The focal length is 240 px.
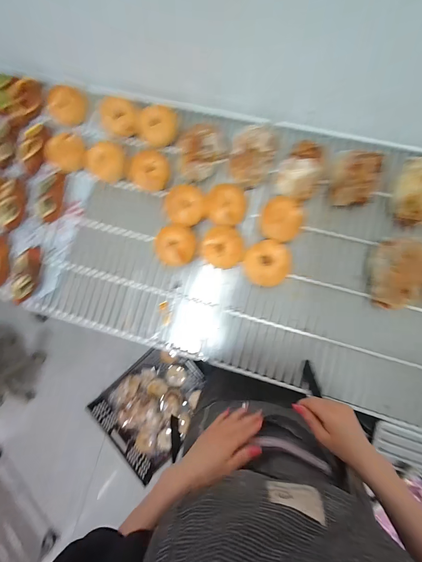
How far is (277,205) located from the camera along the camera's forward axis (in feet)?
1.748

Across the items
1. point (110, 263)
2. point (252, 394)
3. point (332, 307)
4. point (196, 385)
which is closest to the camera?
point (332, 307)

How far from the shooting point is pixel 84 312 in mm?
589

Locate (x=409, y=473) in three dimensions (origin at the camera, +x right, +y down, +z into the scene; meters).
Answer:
(0.387, 0.375, 0.467)

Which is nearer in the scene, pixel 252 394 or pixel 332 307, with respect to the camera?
pixel 332 307

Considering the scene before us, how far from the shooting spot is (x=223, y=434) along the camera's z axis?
39.4cm

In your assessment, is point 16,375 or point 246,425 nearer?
point 246,425

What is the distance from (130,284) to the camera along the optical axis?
587 millimetres

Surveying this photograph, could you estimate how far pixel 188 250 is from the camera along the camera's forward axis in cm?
56.2

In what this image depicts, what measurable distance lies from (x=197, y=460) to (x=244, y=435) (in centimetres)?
8.1

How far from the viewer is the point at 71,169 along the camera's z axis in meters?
0.615

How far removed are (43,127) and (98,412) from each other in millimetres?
1185

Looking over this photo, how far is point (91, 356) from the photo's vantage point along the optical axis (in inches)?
54.43

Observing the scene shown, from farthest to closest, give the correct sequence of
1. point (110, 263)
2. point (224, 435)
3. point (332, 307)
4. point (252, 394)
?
1. point (252, 394)
2. point (110, 263)
3. point (332, 307)
4. point (224, 435)

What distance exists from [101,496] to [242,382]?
106.6cm

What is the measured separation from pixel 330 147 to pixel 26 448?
1.883 m

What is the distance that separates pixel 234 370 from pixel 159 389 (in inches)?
31.59

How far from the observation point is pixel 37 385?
4.350 feet

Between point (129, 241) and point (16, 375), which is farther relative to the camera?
point (16, 375)

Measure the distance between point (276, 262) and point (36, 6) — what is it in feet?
3.258

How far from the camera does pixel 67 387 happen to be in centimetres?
135.5

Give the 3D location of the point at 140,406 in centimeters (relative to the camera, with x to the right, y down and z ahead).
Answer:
(-34.0, 60.6, 115.9)

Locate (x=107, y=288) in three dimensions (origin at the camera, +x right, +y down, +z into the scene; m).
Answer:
(-0.253, 0.018, 0.587)
